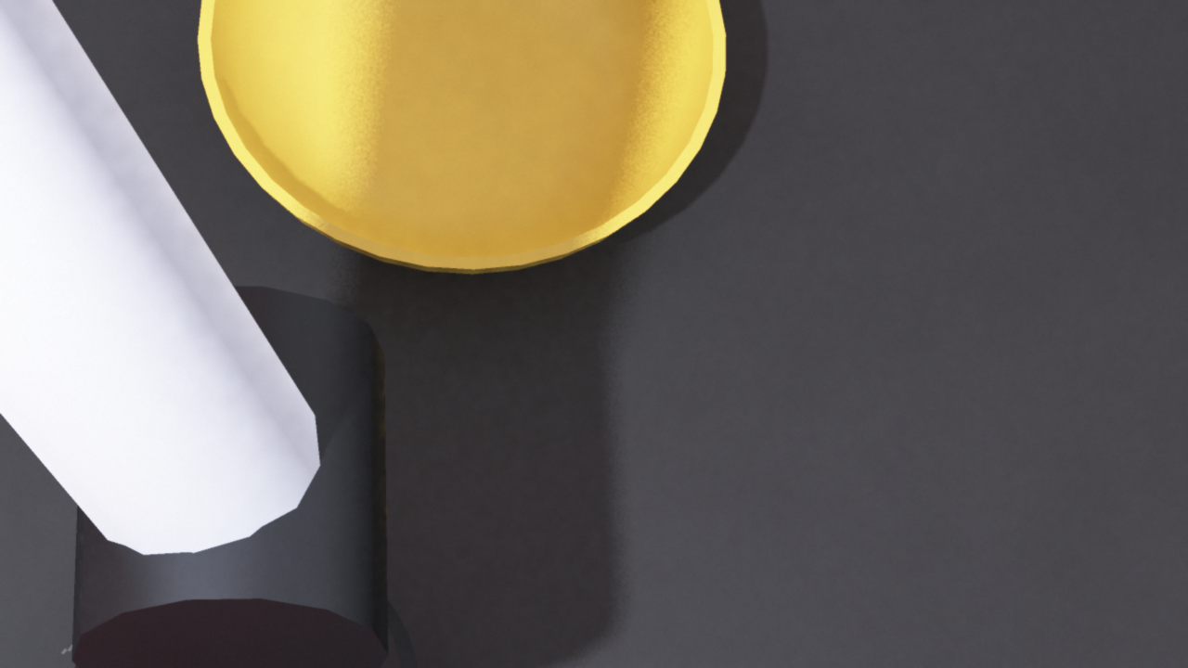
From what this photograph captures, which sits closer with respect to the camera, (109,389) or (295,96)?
(109,389)

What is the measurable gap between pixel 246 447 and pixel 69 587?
0.196 m

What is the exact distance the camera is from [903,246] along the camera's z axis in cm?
76.7

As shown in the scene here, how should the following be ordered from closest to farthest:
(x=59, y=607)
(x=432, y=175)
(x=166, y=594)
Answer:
(x=166, y=594)
(x=59, y=607)
(x=432, y=175)

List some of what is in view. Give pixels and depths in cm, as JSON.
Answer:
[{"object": "bowl", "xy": [464, 117], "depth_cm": 77.1}]

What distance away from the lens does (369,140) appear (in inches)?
30.14

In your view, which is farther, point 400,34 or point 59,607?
point 400,34

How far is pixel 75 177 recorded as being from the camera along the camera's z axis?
448mm

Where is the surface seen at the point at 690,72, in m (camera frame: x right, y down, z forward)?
(0.024, -0.064, 0.759)

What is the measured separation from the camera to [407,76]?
77.5 cm

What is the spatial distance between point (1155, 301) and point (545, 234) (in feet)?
0.499

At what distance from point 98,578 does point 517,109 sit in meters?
0.250

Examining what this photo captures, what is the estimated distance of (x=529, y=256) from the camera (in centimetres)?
72.1

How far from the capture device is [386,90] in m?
0.773

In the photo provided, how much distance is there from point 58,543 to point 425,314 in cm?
10.4

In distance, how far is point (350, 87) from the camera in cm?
77.2

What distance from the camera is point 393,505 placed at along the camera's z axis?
0.726 meters

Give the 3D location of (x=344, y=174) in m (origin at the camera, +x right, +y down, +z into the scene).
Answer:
(-0.061, -0.039, 0.759)
